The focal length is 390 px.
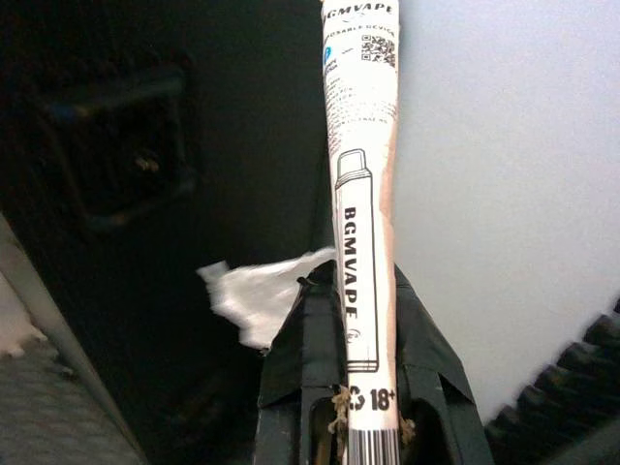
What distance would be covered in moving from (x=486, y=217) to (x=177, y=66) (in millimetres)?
355

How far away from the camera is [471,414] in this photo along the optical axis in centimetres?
6.6

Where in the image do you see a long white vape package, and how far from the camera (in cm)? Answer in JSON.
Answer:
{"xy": [359, 193], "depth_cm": 7.6}

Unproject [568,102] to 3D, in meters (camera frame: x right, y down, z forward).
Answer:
(0.218, -0.104, 0.335)

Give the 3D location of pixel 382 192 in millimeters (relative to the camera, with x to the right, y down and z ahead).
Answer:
(14, -7, 78)

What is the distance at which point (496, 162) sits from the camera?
406mm

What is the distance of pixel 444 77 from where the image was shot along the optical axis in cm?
39.5

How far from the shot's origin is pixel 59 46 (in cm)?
19.3

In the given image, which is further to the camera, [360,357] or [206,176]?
[206,176]

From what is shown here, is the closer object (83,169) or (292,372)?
(292,372)

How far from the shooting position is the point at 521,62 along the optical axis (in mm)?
343

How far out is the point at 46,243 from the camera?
24.0 cm

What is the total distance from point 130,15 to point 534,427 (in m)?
0.589

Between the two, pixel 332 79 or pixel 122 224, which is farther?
pixel 122 224

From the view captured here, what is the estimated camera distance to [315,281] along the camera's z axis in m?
0.081

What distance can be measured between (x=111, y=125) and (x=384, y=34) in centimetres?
19.4

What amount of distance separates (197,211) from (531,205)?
0.329 meters

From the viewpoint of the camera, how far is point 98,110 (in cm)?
22.1
